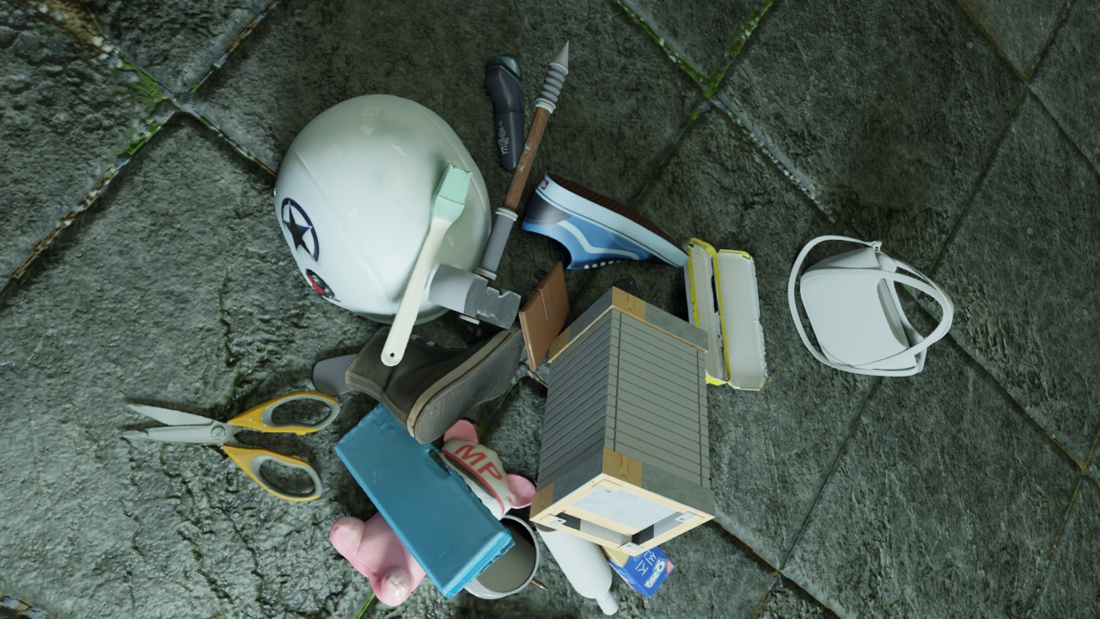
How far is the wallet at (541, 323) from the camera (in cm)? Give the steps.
Endpoints: (560, 262), (535, 371)
True size ≈ 13.8 cm
Size in pixels = √((560 - 535)² + (371 - 262)²) = 112 px
Focal length ≈ 790 px
Depth = focal length × true size / size in pixels = 790 × 13.8 / 112 = 97.3 cm
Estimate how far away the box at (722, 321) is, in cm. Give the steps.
Endpoints: (713, 246), (730, 387)
True size ≈ 19.5 cm
Size in pixels = √((730 - 713)² + (387 - 246)²) = 142 px
Depth = focal length × true size / size in pixels = 790 × 19.5 / 142 = 108.5 cm
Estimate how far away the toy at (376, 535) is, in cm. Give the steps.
Endpoints: (378, 600), (526, 477)
True size ≈ 21.9 cm
Size in pixels = √((526 - 378)² + (600 - 477)²) = 192 px
Depth = focal length × true size / size in pixels = 790 × 21.9 / 192 = 90.1 cm
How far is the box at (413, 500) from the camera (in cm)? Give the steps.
Endpoints: (361, 418), (486, 569)
True size ≈ 21.1 cm
Size in pixels = √((486 - 361)² + (569 - 418)²) = 196 px
Depth = focal length × true size / size in pixels = 790 × 21.1 / 196 = 85.0 cm
